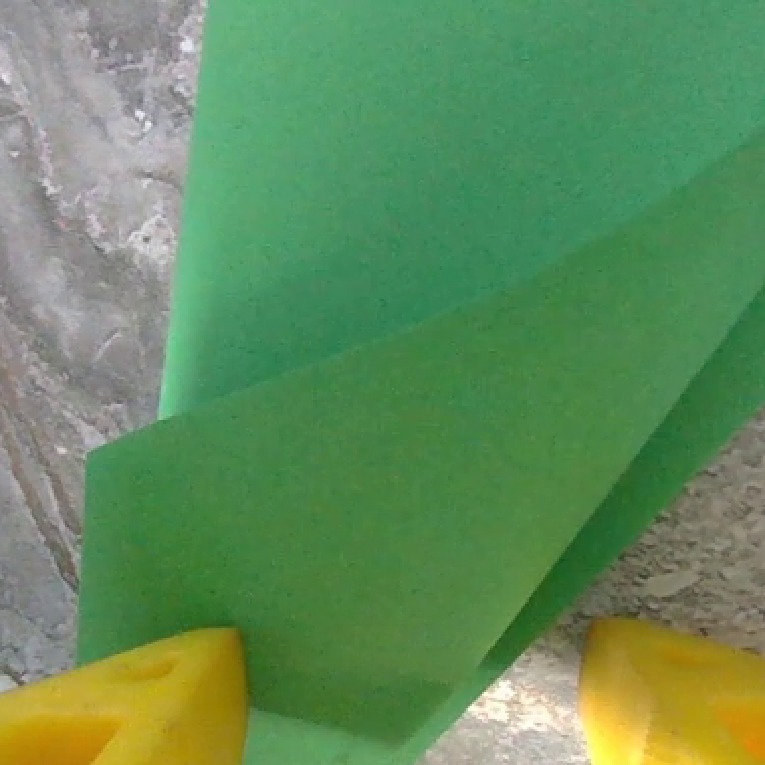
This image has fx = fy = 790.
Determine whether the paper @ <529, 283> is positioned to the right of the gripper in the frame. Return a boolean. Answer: true
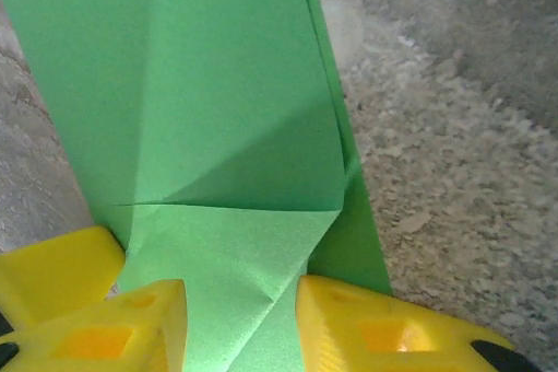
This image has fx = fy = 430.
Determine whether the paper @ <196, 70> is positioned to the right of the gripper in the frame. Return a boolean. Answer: false
